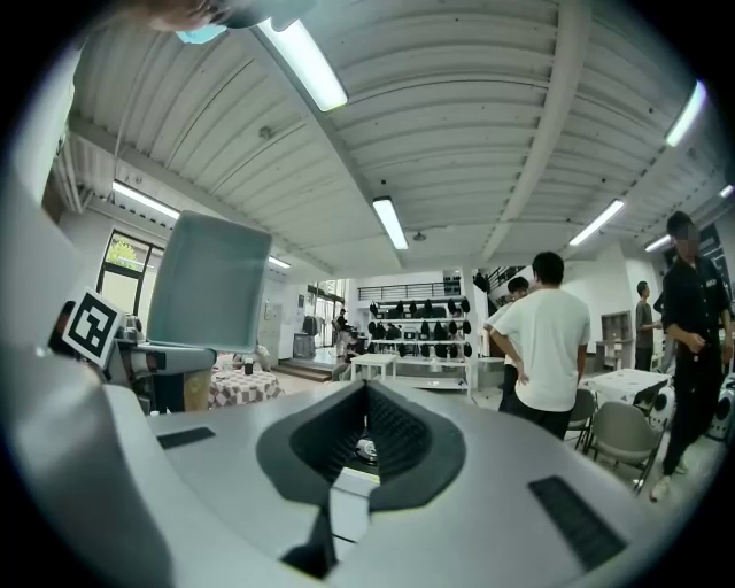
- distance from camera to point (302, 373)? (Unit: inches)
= 157.9
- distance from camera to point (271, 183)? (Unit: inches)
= 74.5
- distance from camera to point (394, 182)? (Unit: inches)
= 77.5
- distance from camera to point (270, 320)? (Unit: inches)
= 184.4
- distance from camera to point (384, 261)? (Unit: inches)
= 171.8
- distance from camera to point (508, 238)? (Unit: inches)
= 117.2
